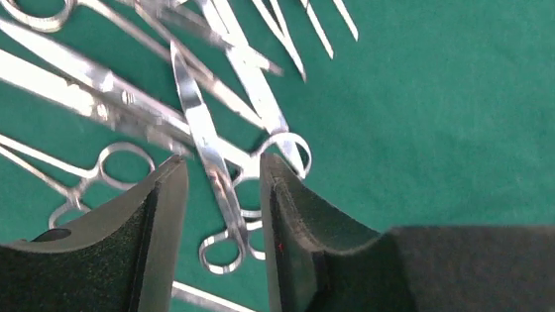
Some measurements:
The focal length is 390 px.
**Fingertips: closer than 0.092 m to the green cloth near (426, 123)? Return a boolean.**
false

